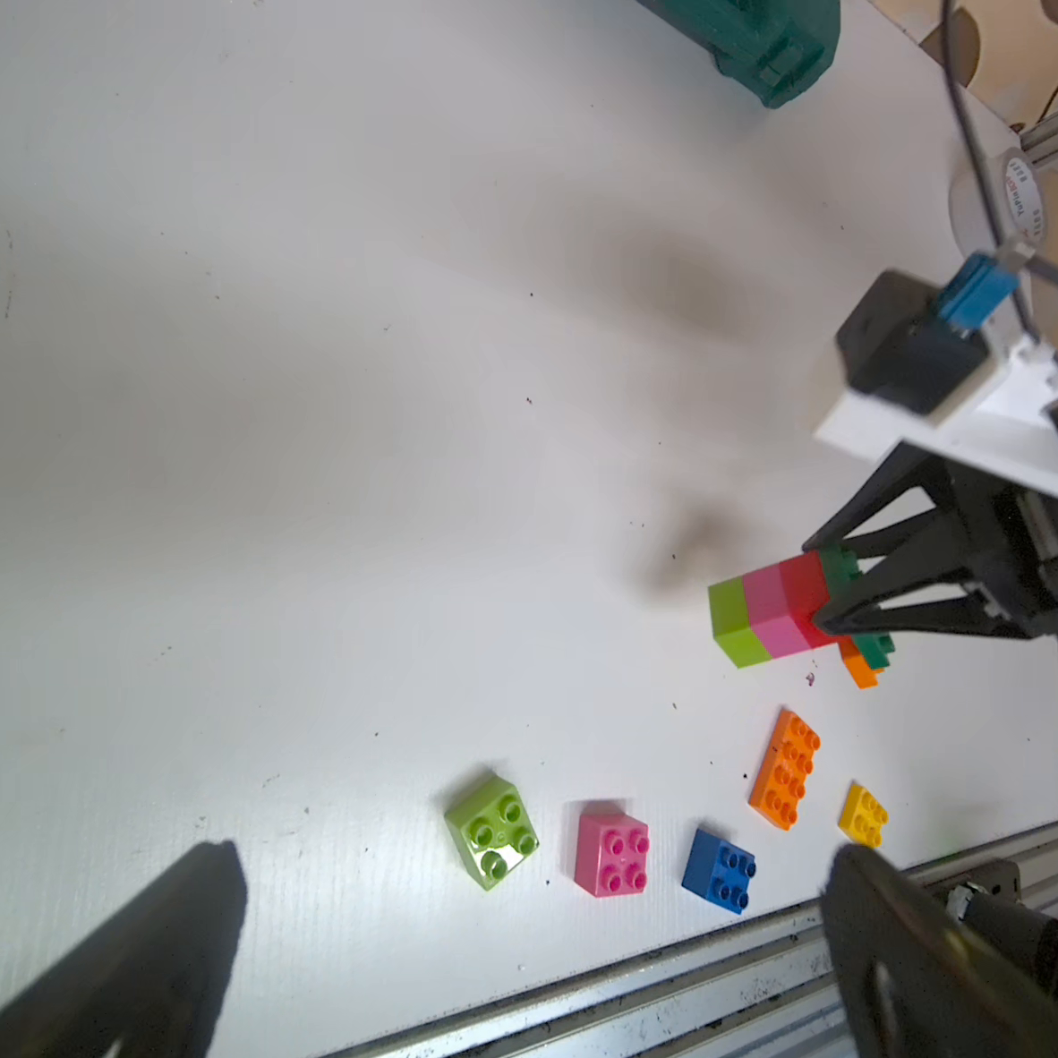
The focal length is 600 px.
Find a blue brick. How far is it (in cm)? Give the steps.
Location: (718, 866)
Endpoints: (689, 857), (748, 886)
Size in the image = √((748 - 689)² + (886 - 857)²) = 66 px
True size ≈ 3.6 cm
Distance = focal length · true size / size in the image = 600 · 3.6 / 66 = 32.7 cm
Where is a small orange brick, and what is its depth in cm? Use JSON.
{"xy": [796, 744], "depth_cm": 39.0}
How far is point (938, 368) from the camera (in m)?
0.196
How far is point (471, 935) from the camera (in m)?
0.280
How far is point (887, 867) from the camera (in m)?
0.085
